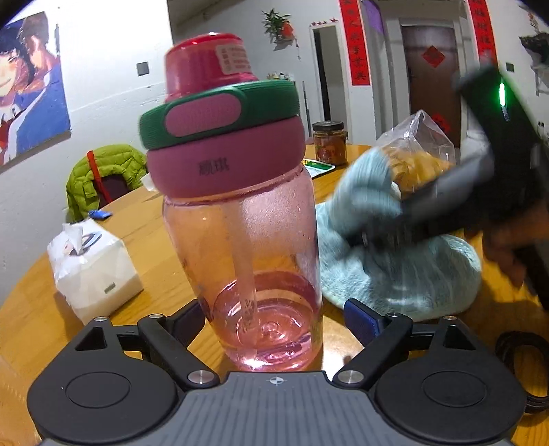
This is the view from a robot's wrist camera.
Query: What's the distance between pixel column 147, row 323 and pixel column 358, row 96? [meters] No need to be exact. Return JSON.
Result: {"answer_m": 3.6}
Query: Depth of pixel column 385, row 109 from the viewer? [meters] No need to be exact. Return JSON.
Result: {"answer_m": 3.4}
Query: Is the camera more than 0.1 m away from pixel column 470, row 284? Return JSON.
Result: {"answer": true}
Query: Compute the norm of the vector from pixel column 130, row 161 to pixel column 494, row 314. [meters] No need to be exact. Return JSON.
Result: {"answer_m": 1.9}
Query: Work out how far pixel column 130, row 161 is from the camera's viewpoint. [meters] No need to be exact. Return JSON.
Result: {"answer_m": 1.5}
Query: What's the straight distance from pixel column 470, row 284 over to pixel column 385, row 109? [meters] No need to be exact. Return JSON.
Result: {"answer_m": 4.2}
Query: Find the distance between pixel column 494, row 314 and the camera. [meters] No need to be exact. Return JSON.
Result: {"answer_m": 0.2}
